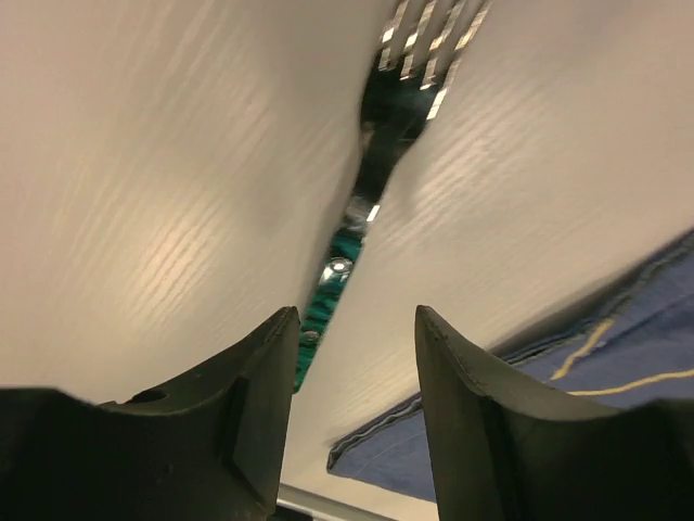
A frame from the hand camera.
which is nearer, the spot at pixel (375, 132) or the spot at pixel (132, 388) That would be the spot at pixel (375, 132).
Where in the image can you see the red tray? This photo doesn't show any red tray.
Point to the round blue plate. The camera can't see the round blue plate from here.
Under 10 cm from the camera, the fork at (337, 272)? no
